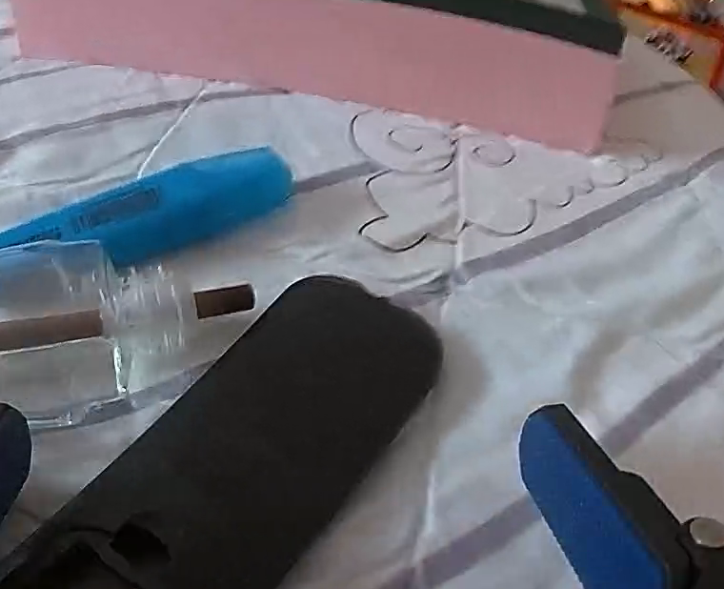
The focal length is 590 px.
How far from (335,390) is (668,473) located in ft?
0.290

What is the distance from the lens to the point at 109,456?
0.118 meters

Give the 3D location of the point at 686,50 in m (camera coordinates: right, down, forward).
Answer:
(0.694, -0.475, 1.010)

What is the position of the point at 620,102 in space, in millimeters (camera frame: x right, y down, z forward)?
(136, -94, 270)

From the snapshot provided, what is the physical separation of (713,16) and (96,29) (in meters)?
1.335

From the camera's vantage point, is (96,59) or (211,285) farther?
(96,59)

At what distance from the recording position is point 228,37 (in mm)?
224

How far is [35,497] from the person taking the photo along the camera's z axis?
107 millimetres

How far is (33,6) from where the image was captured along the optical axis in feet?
0.731

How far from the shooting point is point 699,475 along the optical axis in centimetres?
13.1

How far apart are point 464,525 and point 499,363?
46mm

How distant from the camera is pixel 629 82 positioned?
11.39 inches

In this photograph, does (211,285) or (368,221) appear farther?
(368,221)

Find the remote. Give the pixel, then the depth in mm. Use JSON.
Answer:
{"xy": [245, 488], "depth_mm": 112}

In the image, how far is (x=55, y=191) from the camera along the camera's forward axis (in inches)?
6.86

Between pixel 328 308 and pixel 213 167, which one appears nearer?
pixel 328 308

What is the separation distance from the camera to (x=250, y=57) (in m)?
0.230

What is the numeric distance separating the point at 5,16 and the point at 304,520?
32.6 cm
